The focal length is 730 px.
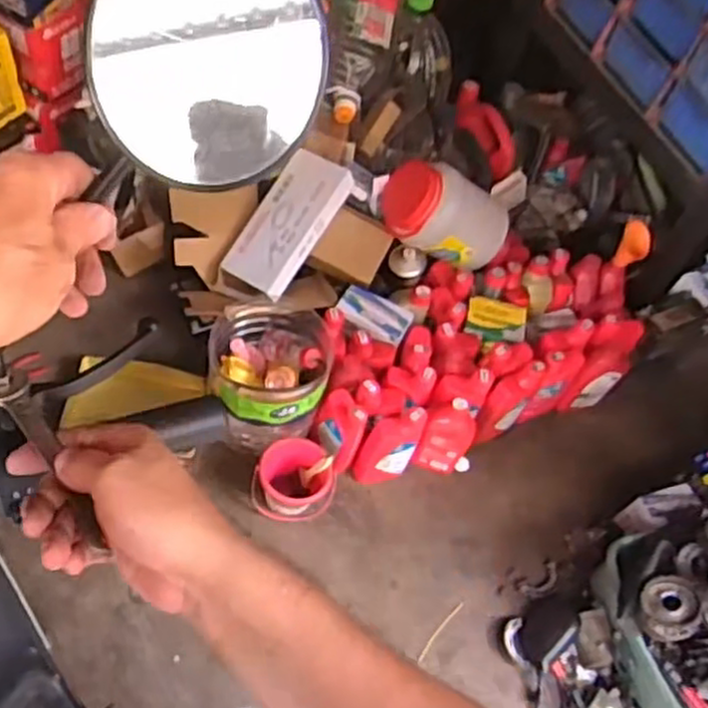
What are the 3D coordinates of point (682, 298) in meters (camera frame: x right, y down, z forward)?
(0.846, -0.109, 2.170)

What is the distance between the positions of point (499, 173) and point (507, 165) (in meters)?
0.03

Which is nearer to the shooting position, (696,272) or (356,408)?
(356,408)

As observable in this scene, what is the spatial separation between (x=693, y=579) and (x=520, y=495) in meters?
0.47

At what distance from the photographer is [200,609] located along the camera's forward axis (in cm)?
34.3

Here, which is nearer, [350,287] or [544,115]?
[350,287]

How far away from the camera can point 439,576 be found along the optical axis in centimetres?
169.0

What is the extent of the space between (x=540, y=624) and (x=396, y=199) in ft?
3.32

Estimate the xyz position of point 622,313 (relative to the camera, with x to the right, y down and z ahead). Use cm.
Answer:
(62.8, -6.6, 194.8)

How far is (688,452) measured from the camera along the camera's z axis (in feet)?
6.33

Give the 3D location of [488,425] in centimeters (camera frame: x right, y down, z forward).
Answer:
(30.1, 19.4, 180.4)

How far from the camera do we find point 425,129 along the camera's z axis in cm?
190.9

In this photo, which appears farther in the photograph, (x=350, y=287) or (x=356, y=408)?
(x=350, y=287)

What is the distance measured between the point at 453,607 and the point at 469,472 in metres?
0.35

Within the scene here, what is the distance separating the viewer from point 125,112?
4.355 ft

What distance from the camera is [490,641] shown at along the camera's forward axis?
5.101 ft

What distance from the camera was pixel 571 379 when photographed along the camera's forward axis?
6.198ft

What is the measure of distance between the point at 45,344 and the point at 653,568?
1.52 metres

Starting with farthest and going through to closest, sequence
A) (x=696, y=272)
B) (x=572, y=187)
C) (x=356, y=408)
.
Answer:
(x=572, y=187), (x=696, y=272), (x=356, y=408)

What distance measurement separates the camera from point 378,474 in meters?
1.72

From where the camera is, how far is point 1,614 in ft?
3.00

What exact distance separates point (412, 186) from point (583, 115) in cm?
109.5

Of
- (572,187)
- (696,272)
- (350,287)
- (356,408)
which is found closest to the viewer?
(356,408)
